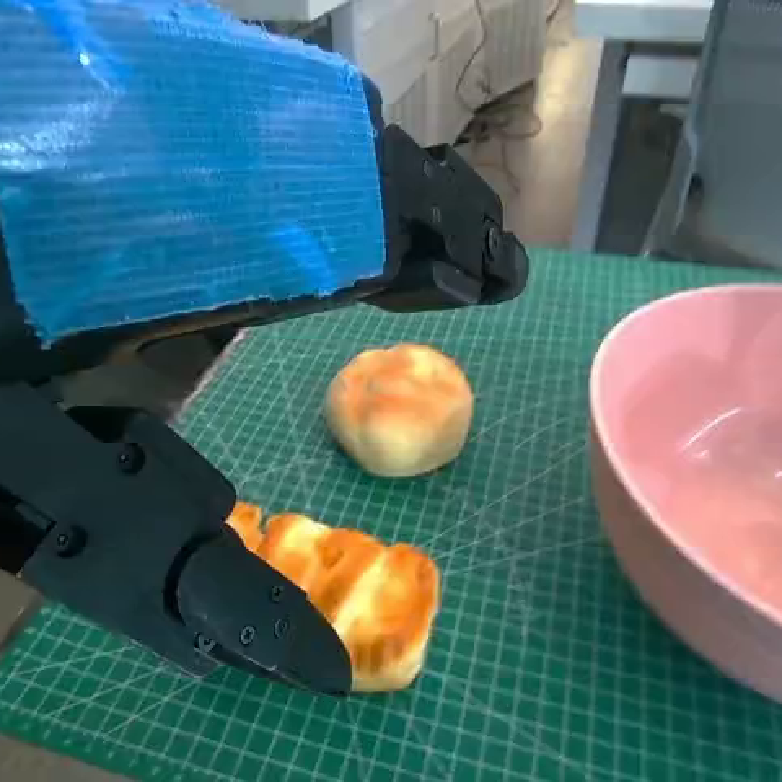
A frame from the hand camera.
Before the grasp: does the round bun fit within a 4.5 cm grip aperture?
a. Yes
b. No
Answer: b.
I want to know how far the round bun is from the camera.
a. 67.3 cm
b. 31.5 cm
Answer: b.
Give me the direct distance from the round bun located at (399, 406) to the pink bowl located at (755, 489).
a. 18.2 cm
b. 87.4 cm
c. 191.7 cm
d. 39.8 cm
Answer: a.
